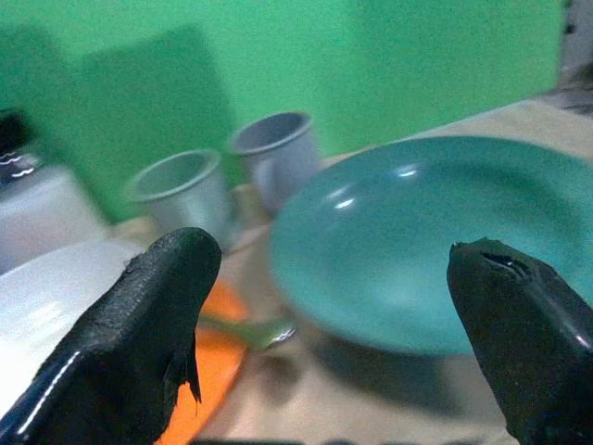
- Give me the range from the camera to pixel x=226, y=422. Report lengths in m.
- About 0.221m
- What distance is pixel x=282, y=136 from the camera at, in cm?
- About 39.5cm
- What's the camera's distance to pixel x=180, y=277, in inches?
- About 3.0in
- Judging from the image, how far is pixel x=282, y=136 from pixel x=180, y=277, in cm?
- About 33.4cm
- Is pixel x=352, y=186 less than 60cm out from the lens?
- Yep
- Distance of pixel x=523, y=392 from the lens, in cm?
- About 7.1cm
